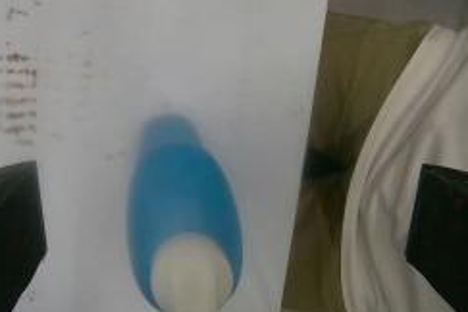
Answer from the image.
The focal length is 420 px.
will need to grip the white cap, how wide is it
A) 10.2 cm B) 5.9 cm C) 3.4 cm
C) 3.4 cm
